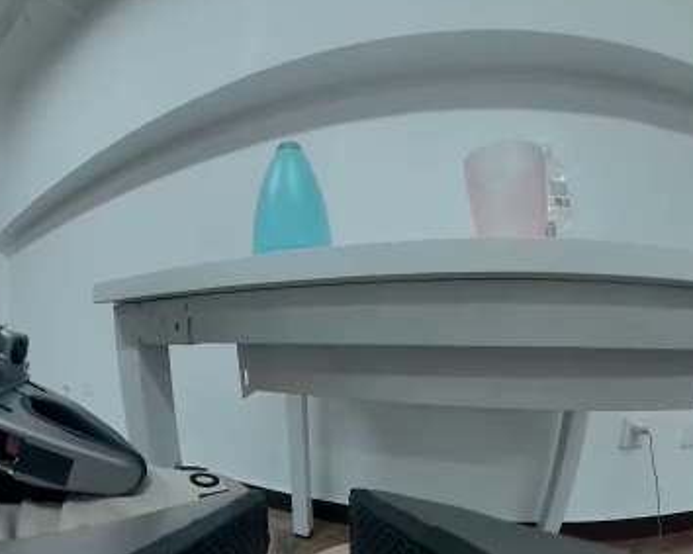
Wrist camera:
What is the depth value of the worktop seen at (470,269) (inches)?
7.6
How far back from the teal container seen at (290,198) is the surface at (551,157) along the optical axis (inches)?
6.0
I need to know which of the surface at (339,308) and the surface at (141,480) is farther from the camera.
surface at (339,308)
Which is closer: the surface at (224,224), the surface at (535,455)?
surface at (535,455)
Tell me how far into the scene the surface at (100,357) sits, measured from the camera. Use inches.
45.7
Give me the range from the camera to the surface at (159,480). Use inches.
6.0
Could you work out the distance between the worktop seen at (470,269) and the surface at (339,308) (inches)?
4.2
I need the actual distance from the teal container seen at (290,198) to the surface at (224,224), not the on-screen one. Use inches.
33.0
